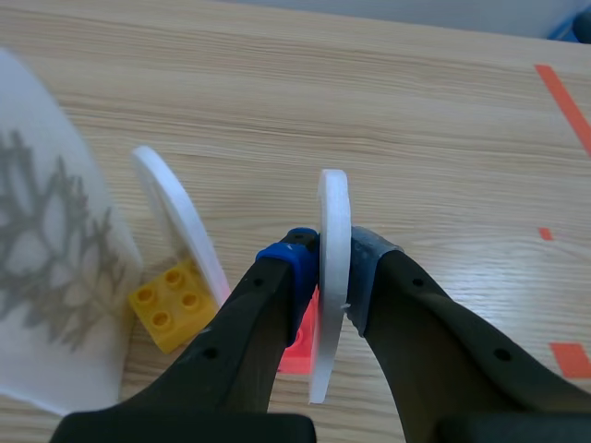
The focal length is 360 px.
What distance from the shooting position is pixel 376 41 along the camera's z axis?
0.377 metres

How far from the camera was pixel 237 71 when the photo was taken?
0.325 meters

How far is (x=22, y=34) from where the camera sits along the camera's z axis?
32.7 centimetres

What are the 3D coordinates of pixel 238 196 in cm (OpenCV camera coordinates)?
(-4.1, -2.2, 24.6)

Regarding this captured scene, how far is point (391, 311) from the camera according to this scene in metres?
0.120

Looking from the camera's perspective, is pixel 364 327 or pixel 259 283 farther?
pixel 364 327

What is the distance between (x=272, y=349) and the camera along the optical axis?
113mm

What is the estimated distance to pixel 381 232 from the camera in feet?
0.789

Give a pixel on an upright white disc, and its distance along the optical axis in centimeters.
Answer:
[332,197], 13.4 centimeters

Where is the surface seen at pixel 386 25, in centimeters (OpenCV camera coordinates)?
(9.7, -22.5, 39.8)

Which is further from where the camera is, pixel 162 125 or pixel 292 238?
pixel 162 125

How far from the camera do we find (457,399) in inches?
3.39

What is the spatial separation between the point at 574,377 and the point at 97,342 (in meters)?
0.243

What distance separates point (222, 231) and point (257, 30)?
24.3 cm

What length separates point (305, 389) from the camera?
0.183m

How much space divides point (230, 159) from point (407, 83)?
7.46 inches

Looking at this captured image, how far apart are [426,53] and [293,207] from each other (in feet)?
0.817

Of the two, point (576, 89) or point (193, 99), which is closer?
point (193, 99)
